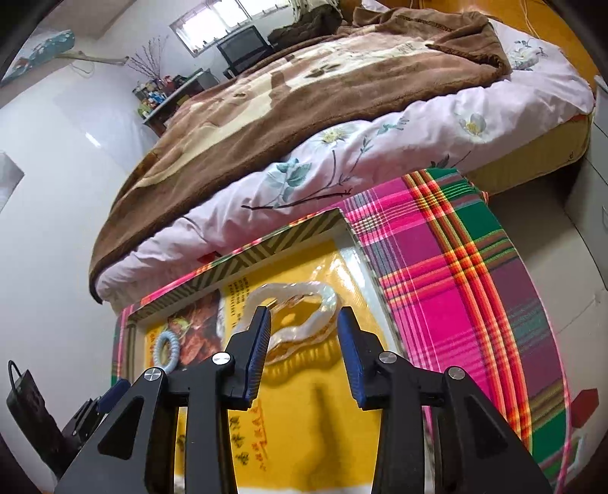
The point at column 287, row 104 sits 53.3 centimeters from the camera.
Along the camera's viewing axis, the point at column 413, row 248 is 17.6 centimeters out.
The z-distance from the camera to the point at column 145, row 240 is 50.0 centimeters.
